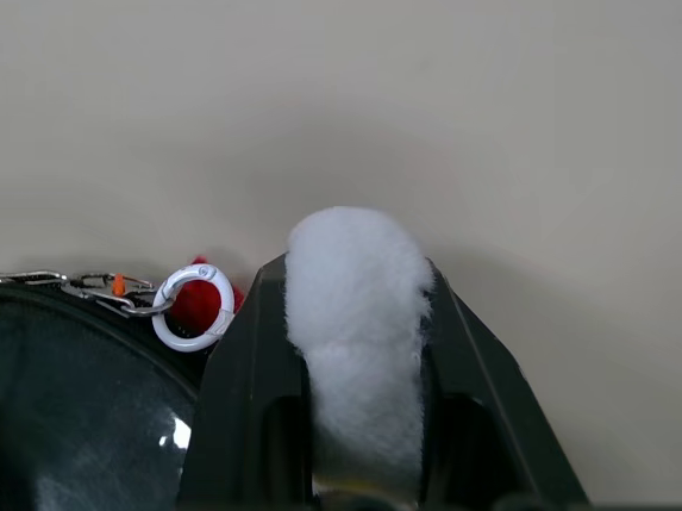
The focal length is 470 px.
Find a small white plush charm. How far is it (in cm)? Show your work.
Position in the image: (361, 275)
Endpoints: (299, 350), (419, 358)
Span in the image = sqrt((419 - 299)^2 + (358 - 350)^2) = 120 px
Actual span ≈ 1.6 cm
Depth = focal length * actual span / span in the image = 470 * 1.6 / 120 = 6.3 cm
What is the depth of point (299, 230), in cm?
8.2
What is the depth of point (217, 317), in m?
0.12
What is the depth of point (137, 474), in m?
0.11
